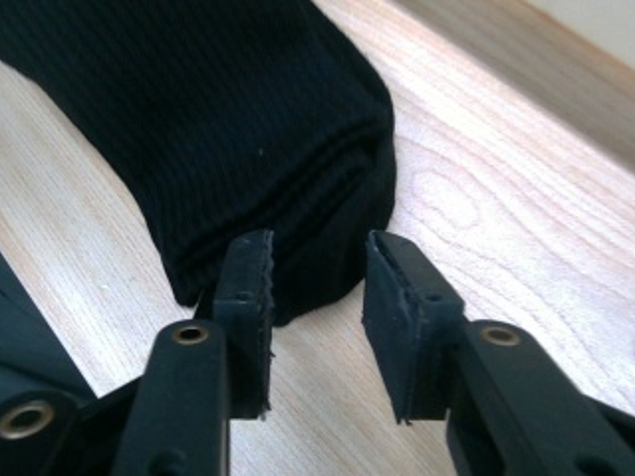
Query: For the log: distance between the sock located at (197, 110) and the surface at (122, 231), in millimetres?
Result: 65 millimetres
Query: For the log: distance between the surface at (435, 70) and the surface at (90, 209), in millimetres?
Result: 136 millimetres
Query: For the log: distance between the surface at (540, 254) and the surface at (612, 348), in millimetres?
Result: 31 millimetres
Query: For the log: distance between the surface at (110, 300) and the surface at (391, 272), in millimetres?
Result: 116 millimetres
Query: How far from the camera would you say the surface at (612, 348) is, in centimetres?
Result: 12.6 centimetres
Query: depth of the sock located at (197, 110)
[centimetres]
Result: 11.7 centimetres
